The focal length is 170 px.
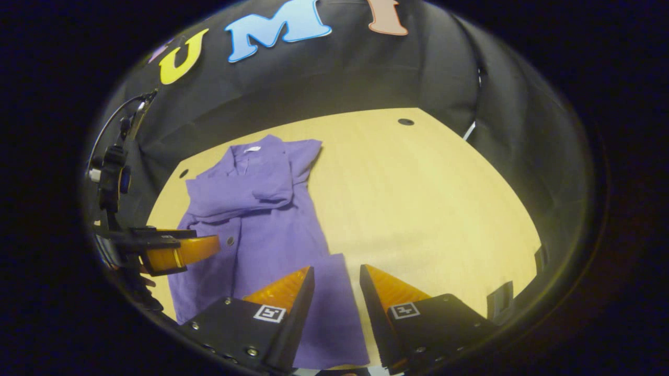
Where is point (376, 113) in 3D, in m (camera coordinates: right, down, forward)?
(0.154, -0.340, 0.562)

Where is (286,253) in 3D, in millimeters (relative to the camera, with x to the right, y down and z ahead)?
(-69, 98, 217)

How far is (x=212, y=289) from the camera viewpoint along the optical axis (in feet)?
0.551

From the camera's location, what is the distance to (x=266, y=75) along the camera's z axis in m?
0.401

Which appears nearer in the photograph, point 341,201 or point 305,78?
point 341,201

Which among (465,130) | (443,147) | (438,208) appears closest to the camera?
(438,208)

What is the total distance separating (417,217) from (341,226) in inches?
4.88

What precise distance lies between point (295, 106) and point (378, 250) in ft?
1.942

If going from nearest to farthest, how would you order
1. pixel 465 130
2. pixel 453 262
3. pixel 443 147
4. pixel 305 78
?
1. pixel 453 262
2. pixel 443 147
3. pixel 305 78
4. pixel 465 130

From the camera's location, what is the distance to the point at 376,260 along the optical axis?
20.7cm

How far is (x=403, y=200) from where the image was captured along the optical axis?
274 millimetres

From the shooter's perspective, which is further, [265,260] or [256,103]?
[256,103]

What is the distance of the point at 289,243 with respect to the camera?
0.227 m

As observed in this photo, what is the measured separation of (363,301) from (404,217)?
15.7cm

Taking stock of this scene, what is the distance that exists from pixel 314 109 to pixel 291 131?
0.443ft

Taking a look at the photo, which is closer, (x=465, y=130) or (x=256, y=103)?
(x=256, y=103)

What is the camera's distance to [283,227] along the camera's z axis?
9.74 inches

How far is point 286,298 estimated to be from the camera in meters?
0.085

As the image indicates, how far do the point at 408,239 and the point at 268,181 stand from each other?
10.80 inches

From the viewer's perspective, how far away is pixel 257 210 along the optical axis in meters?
0.277

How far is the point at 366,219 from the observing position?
25.9 cm

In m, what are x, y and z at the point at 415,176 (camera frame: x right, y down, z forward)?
(0.163, -0.037, 0.313)

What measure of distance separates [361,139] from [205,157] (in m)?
0.635
